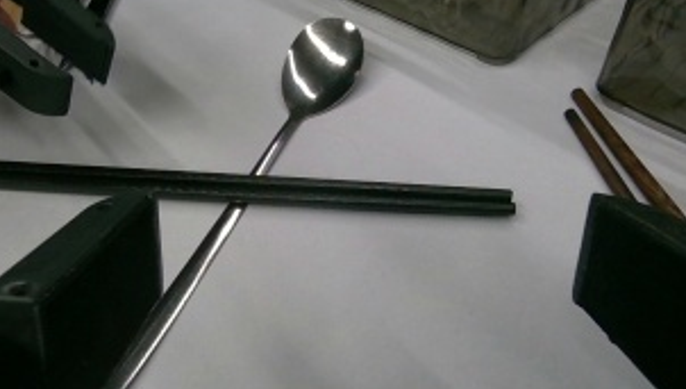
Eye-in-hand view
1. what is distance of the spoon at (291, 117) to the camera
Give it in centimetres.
21.5 centimeters
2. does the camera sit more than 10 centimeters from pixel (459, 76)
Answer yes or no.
yes
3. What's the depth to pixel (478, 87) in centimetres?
21.6 centimeters
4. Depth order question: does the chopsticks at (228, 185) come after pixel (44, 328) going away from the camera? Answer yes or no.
yes
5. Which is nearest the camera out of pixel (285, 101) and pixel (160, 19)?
pixel (285, 101)
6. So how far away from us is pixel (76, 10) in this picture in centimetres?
18.4 centimeters
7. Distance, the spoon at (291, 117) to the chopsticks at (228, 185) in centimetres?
4.5 centimeters
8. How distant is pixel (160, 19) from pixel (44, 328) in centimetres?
27.0 centimeters
